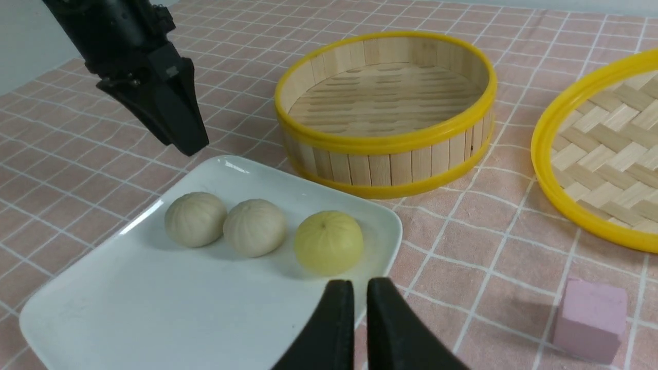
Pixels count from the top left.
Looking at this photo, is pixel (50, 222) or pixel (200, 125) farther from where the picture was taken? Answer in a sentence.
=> Pixel (50, 222) is the more distant one.
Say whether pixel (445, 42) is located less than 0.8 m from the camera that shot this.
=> yes
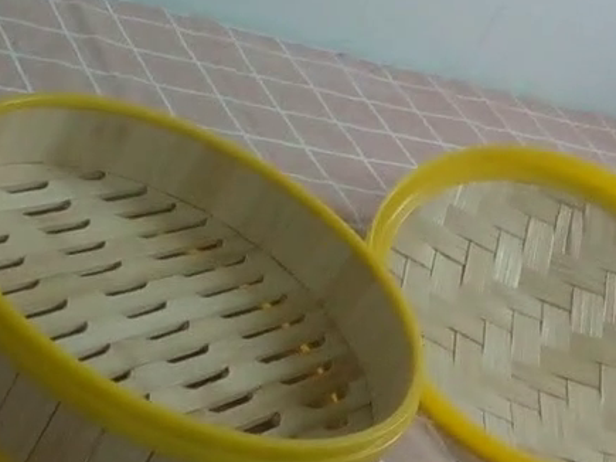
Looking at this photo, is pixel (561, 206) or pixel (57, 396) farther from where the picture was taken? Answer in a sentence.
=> Pixel (561, 206) is the more distant one.
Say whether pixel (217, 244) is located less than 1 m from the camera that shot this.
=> yes
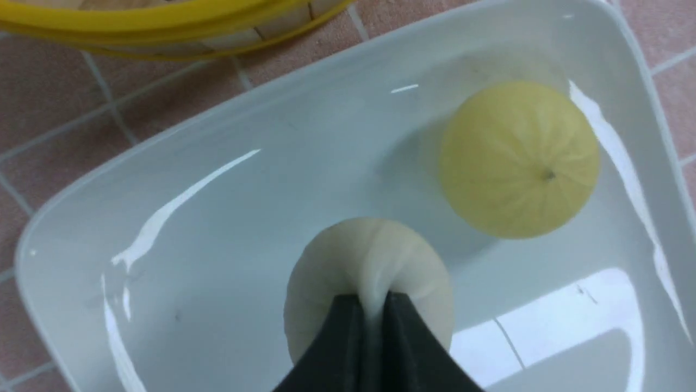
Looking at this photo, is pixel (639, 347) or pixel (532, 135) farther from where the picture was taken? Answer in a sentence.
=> Pixel (639, 347) is the more distant one.
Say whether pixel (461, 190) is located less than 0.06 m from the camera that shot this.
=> no
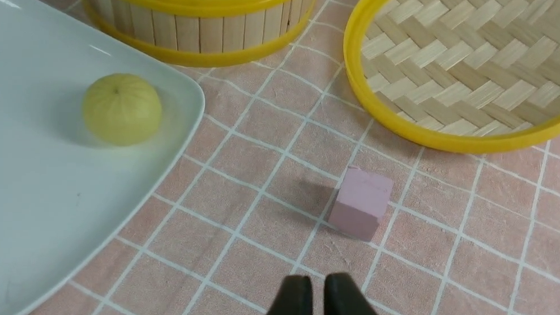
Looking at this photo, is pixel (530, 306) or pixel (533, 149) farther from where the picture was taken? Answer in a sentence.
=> Pixel (533, 149) is the more distant one.
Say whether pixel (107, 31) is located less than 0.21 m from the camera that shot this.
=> no
